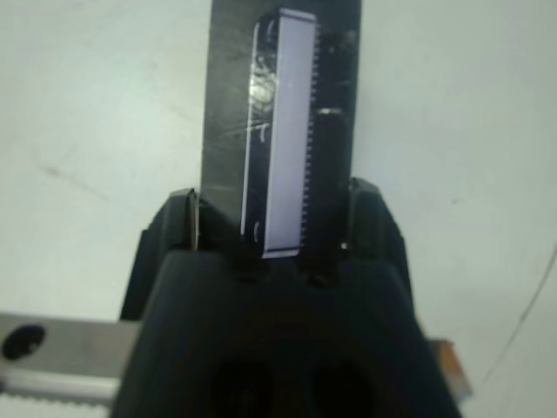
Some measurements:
The camera is separated from pixel (x=40, y=183) by 135 millimetres.
A straight line from pixel (x=118, y=64) to pixel (x=94, y=111) would be 29 millimetres long.
Pixel (x=519, y=253) is at a depth of 134 millimetres.
In the real scene, pixel (x=461, y=146) and pixel (x=382, y=34) are separated by 75 millimetres, point to point.
